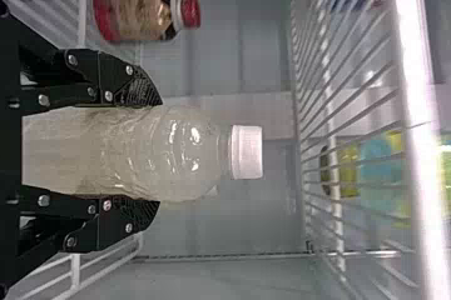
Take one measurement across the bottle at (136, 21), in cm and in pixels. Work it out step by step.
Actual span: about 13.0 cm
Endpoints: (97, 21), (199, 21)
Apparent span = 199 - 97 = 102 px
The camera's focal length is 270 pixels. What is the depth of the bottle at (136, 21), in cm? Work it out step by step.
Distance from the camera = focal length * actual span / apparent span = 270 * 13.0 / 102 = 34.4 cm
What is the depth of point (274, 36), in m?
0.509
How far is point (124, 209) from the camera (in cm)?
14.4
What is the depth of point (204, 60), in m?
0.510
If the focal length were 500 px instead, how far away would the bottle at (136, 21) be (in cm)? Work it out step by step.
Distance from the camera = focal length * actual span / apparent span = 500 * 13.0 / 102 = 63.7 cm
